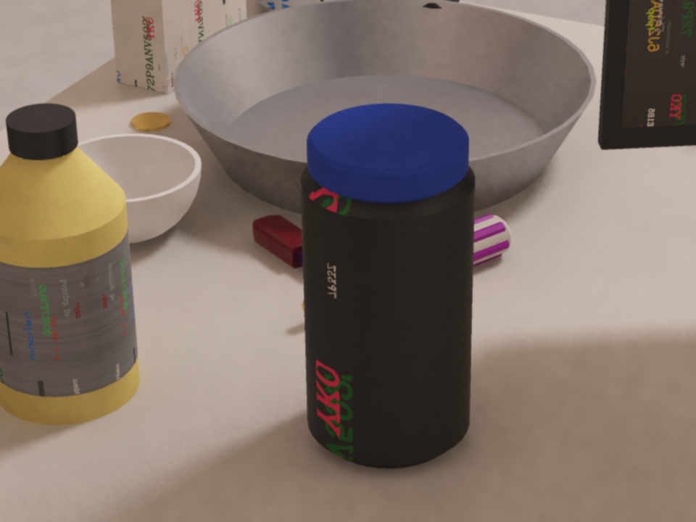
<question>Identify whichever of the coin at pixel 151,121 and the jar at pixel 388,283 lies farther from the camera.</question>
<answer>The coin.</answer>
<question>Can you tell if the plug at pixel 280,238 is closer to the camera than the surface at 273,6? True or false?</question>
<answer>True.</answer>
<question>how far is it the jar at pixel 388,283 to the plug at pixel 280,238
Answer in centimeters.</question>
<answer>21.5cm.</answer>
<question>Estimate the camera's range to the pan at pixel 383,62. Answer in centimeters.</question>
<answer>117.5cm.</answer>
<question>what depth is the surface at 641,80 at
Answer in centimeters.</question>
<answer>87.8cm.</answer>
<question>Say the depth of the surface at 463,24. Answer in centimeters.</question>
<answer>116.5cm.</answer>
<question>closer one? the surface at 303,185 / the surface at 630,153</question>
<answer>The surface at 303,185.</answer>
<question>What distance is the surface at 279,184 from the camera at? Answer in centimeters.</question>
<answer>100.7cm.</answer>
